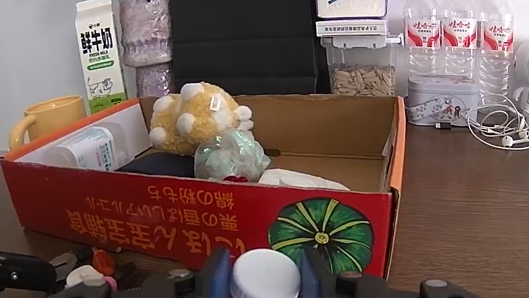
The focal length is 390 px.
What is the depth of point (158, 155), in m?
0.391
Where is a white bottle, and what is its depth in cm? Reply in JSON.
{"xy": [499, 26], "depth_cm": 50.7}
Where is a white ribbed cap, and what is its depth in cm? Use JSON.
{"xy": [265, 277], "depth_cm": 13.1}
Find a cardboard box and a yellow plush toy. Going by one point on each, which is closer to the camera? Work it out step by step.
Cardboard box: at (347, 139), depth: about 41.6 cm
Yellow plush toy: at (210, 111), depth: about 33.3 cm
Depths: 33.3 < 41.6
Closer to the camera: yellow plush toy
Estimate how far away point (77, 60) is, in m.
0.879
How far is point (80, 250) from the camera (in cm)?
27.5
